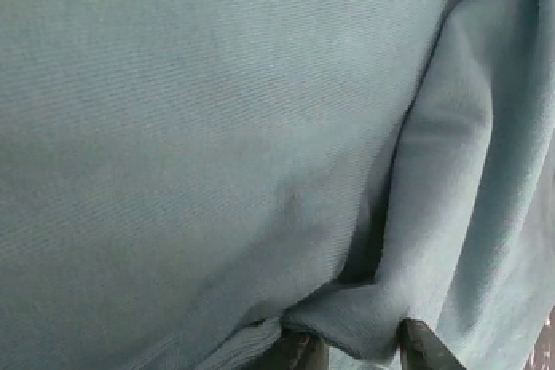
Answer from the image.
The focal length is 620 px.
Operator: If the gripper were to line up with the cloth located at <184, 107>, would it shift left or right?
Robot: Easy: left.
